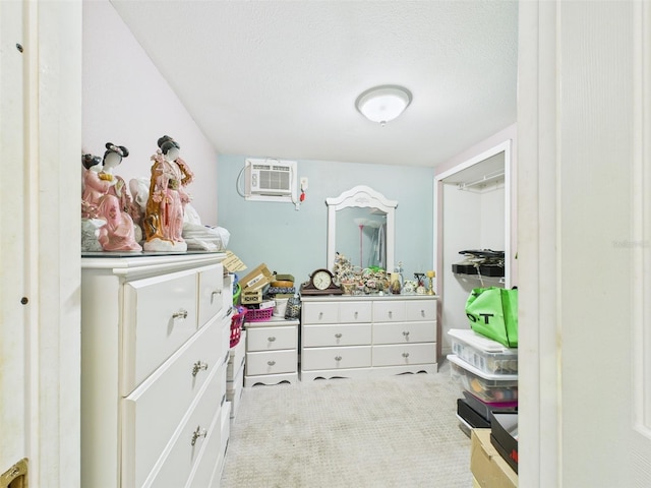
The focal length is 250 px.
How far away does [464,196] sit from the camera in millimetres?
3162

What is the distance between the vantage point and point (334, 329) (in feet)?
8.14

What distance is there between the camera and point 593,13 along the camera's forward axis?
352 mm

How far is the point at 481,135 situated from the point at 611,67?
7.78 ft

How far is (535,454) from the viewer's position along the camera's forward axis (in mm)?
451

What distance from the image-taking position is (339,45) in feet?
4.19

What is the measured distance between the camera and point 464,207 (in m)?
3.16

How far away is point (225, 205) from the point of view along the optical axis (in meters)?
2.80

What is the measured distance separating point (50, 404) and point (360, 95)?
6.35 ft

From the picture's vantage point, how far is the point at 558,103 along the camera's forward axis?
408mm

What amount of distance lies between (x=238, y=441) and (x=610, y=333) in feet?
6.65

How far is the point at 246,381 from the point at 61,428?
7.22 feet

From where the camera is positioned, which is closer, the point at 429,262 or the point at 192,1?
the point at 192,1

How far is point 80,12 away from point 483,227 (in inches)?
146

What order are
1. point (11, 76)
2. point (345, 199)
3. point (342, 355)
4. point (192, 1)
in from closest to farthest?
point (11, 76) < point (192, 1) < point (342, 355) < point (345, 199)

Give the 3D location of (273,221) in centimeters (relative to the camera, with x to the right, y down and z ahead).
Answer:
(-62, -27, 288)

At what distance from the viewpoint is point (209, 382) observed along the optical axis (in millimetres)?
1024

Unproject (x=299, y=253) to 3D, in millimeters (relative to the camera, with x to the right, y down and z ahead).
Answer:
(-310, 115, 2926)

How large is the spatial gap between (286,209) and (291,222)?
0.51ft

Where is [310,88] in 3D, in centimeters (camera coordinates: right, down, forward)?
(-10, -103, 162)

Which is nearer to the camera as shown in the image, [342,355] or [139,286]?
[139,286]

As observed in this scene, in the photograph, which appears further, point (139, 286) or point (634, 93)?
point (139, 286)

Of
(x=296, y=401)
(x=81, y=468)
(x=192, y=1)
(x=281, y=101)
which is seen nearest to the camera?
(x=81, y=468)
